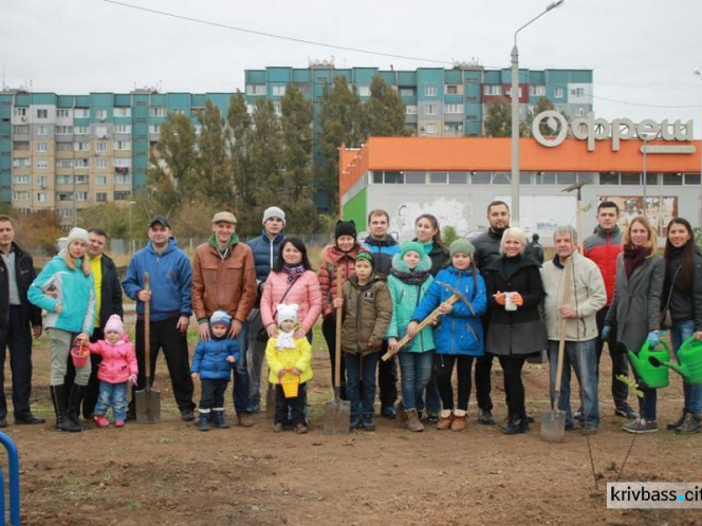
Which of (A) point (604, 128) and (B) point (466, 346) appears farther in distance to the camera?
(A) point (604, 128)

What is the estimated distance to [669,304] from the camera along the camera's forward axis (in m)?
6.91

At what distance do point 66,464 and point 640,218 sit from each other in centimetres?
503

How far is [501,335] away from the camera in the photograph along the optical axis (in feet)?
22.9

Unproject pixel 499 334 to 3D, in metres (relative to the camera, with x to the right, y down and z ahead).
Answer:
(1.29, 0.62, 6.99)

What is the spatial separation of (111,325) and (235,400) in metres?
1.32

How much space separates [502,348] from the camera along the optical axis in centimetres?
694

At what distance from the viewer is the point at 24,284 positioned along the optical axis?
7.43m

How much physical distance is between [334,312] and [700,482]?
3379mm

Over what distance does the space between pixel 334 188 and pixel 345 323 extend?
58.1 meters

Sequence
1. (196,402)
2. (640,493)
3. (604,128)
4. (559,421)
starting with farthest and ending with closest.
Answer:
(604,128) → (196,402) → (559,421) → (640,493)

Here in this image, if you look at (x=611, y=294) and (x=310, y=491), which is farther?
(x=611, y=294)

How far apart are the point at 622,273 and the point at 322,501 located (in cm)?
359

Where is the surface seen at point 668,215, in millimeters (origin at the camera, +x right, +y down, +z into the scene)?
(19934, -2953, 50767)

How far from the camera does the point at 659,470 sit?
5469 mm

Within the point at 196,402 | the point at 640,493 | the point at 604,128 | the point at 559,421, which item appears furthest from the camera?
the point at 604,128

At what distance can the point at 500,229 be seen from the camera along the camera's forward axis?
24.3ft

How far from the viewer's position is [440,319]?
7152 mm

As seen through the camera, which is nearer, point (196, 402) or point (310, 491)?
point (310, 491)

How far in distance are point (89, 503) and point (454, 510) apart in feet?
7.18

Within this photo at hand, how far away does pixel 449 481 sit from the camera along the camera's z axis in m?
5.32

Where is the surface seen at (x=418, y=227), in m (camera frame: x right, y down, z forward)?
(0.63, -0.33, 7.52)

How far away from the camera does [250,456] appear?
608cm
